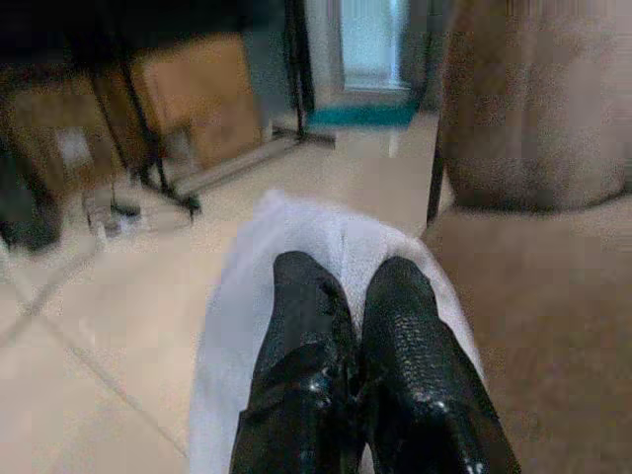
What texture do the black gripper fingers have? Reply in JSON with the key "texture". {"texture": "bumpy"}
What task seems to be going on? The gripper seems to be picking up or carrying a piece of white cloth.
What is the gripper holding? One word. Cloth
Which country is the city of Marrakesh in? Marrakesh is in Morocco.
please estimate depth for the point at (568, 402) roughly 0.215 metres
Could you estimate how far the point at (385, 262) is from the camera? roughly 0.081 metres
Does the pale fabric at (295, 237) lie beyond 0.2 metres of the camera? no
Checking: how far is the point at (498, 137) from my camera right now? roughly 0.359 metres
